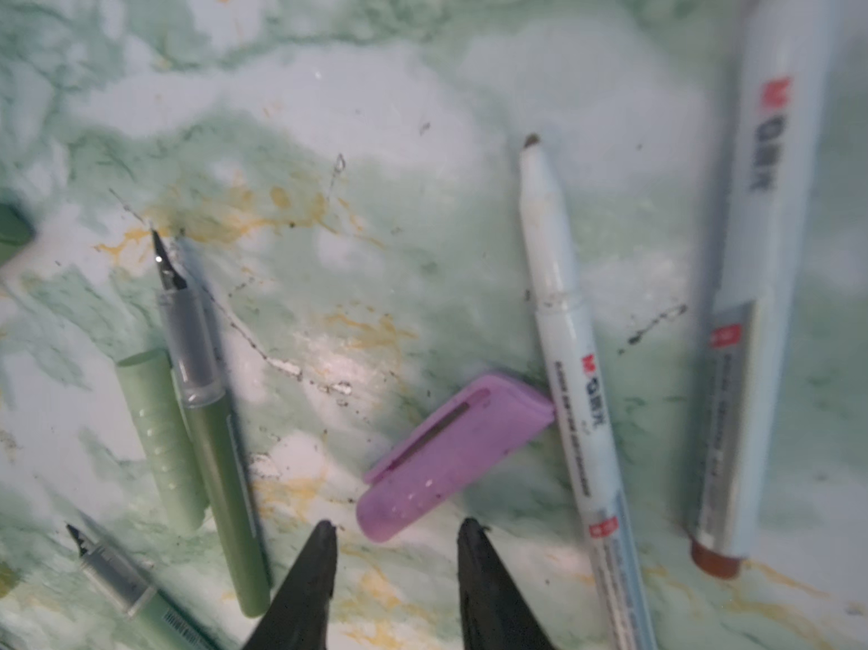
<question>If the white pen at (564, 320) were packed so it is in the same image column as the dark green pen at (198, 376), would that mean pushing it right?
a: yes b: no</question>
<answer>b: no</answer>
<question>One person says the dark green pen at (198, 376) is left of the white pen at (564, 320) in the camera view; another says right. Which word did the correct person use: right or left?
a: right b: left</question>
<answer>b: left</answer>
